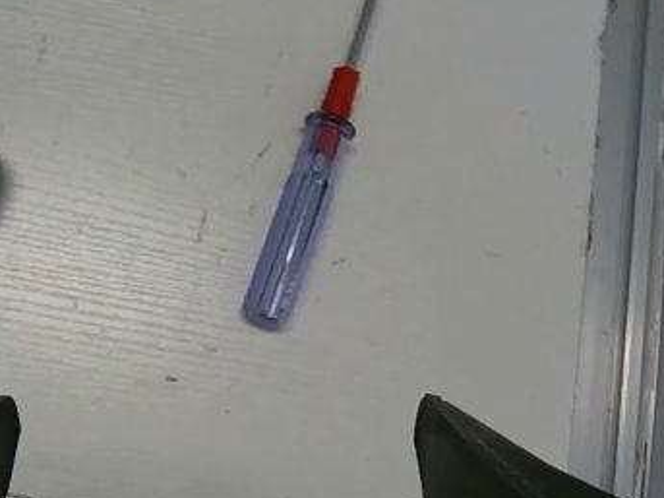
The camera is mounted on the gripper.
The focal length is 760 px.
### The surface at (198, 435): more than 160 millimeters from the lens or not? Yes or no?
Yes.

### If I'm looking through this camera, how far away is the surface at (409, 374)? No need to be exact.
348 millimeters.

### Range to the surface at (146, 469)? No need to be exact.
307 millimeters.

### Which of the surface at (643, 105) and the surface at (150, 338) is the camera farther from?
The surface at (643, 105).

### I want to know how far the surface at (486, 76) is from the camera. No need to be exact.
389 millimeters.

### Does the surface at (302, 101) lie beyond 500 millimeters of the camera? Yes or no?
No.

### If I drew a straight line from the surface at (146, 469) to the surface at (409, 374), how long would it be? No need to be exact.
126 millimeters.

